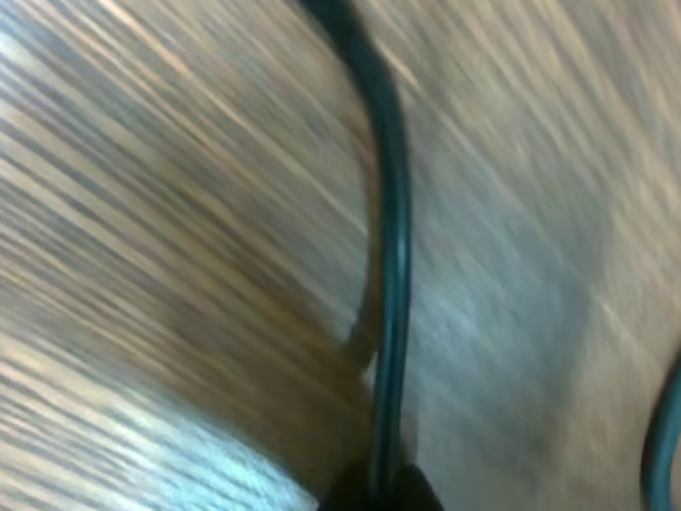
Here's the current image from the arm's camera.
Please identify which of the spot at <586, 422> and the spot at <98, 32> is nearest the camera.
The spot at <98, 32>.
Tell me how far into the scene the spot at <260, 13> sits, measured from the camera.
Roughly 2.6 inches.
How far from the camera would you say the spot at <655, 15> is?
Roughly 2.9 inches.
